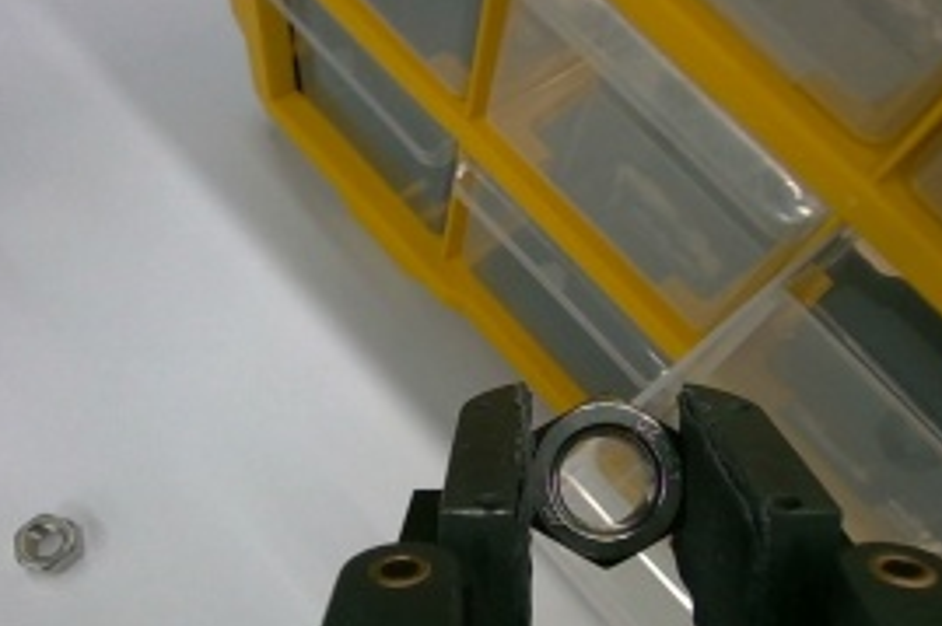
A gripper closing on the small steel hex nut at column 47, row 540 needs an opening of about 2.5cm.
